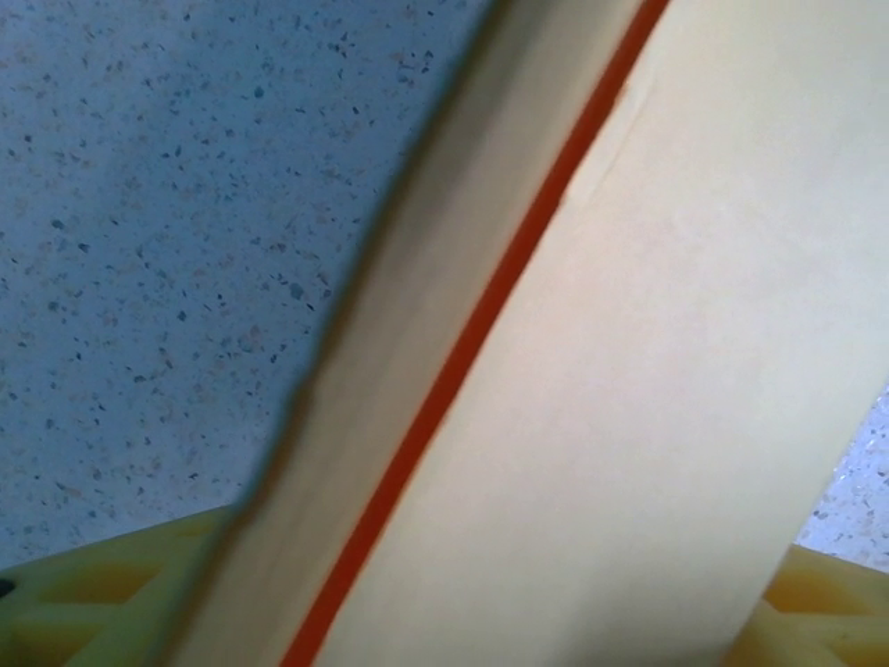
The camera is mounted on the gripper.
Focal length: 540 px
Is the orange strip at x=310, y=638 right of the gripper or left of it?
left
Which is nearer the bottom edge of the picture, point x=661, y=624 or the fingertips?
point x=661, y=624
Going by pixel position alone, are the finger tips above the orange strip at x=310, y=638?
yes
